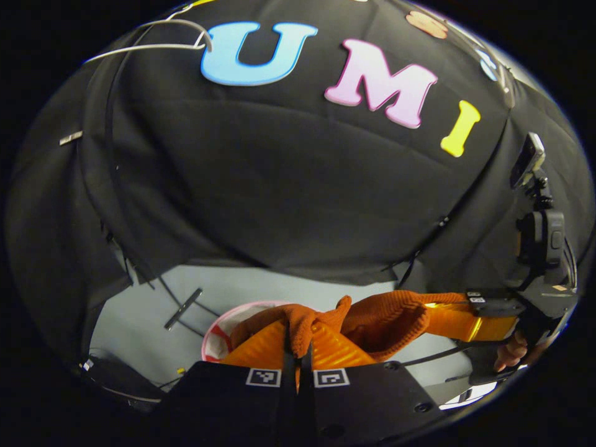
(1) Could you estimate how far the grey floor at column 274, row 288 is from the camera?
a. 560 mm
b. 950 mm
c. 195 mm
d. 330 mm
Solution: b
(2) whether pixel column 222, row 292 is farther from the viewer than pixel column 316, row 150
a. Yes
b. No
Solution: a
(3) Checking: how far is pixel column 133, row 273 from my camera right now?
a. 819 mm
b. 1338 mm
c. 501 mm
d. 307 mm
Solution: a
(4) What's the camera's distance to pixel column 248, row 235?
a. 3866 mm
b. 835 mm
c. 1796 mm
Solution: b
